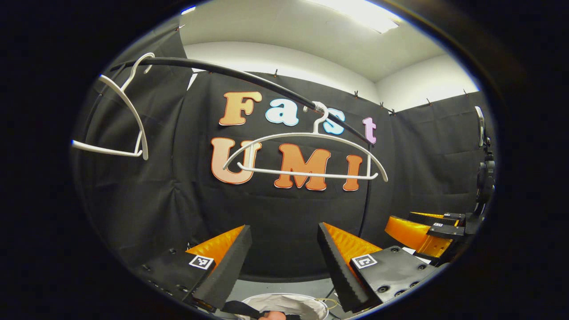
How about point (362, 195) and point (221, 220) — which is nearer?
point (221, 220)

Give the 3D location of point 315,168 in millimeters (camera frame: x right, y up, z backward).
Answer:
(206, -47, -895)

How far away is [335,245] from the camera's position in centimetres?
8.8

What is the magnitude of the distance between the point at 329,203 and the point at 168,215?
101.0 centimetres

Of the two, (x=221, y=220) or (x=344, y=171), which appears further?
(x=344, y=171)

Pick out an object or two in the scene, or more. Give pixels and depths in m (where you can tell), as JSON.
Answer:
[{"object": "black rail", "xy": [249, 78], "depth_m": 0.201}, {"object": "bare white hanger", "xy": [306, 158]}]

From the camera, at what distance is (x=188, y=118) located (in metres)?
0.781

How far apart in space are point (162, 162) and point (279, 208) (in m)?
0.766

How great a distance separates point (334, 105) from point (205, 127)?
1000mm

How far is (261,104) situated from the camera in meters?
0.910

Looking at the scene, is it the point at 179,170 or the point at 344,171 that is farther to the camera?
the point at 344,171

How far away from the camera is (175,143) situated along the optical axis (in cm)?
72.2

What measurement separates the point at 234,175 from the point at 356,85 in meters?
1.563

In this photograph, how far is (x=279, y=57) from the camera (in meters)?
1.013

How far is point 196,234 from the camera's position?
2.271ft

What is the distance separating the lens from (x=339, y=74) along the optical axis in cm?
118.3

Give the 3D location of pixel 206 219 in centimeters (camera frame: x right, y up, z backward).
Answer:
(-48.0, -41.2, -72.8)

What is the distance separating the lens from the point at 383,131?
940 mm
